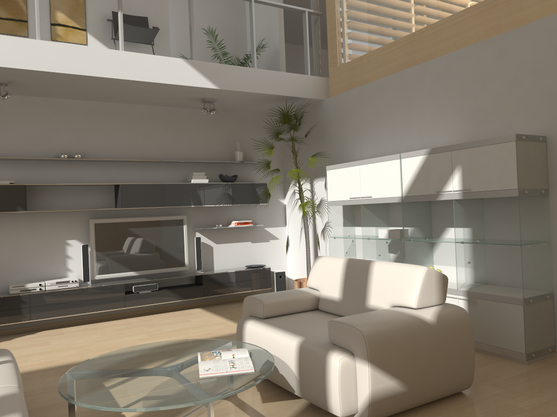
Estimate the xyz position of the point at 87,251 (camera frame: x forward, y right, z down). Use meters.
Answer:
(5.74, -2.28, 0.51)

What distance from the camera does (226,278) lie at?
6475 mm

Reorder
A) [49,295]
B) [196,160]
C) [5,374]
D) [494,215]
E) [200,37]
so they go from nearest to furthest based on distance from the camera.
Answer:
[5,374] < [494,215] < [49,295] < [196,160] < [200,37]

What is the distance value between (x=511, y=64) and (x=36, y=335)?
5.42 m

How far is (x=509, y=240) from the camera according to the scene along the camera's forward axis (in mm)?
4118

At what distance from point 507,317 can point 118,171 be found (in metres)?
4.65

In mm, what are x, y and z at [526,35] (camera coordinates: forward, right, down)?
(3980, 2049, -1429)

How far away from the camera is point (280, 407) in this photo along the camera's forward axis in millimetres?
3051

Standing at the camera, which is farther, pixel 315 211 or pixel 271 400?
pixel 315 211

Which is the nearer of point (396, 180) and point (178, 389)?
point (178, 389)

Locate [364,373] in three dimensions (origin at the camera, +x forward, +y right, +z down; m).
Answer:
(2.67, 0.47, 0.91)

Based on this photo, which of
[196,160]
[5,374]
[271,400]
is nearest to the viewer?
[5,374]

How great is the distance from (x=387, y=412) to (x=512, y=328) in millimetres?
1587

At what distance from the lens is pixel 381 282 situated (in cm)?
335

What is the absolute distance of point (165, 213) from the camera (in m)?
6.38

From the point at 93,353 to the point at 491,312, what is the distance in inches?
138

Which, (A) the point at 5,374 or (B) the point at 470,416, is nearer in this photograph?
(A) the point at 5,374

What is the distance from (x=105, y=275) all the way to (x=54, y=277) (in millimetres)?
561

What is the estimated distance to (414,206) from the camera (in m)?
4.77

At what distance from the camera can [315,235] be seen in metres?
6.68

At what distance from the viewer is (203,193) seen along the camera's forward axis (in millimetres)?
6342

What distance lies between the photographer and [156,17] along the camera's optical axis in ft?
21.0

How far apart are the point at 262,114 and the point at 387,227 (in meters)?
2.80
